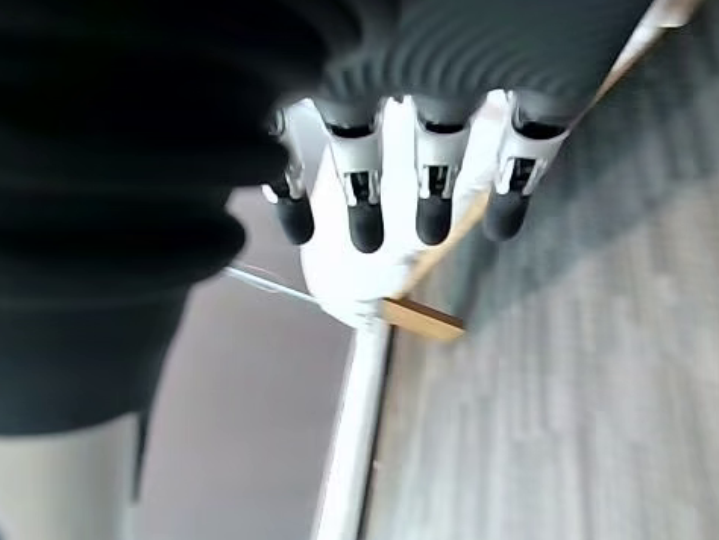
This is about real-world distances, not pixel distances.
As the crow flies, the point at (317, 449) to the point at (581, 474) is 127 centimetres.
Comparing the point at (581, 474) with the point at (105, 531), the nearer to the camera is the point at (105, 531).
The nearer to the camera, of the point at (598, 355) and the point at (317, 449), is the point at (598, 355).
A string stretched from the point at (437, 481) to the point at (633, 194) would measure 89 centimetres.
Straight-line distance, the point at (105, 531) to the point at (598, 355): 100 centimetres.
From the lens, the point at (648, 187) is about 97 centimetres away.
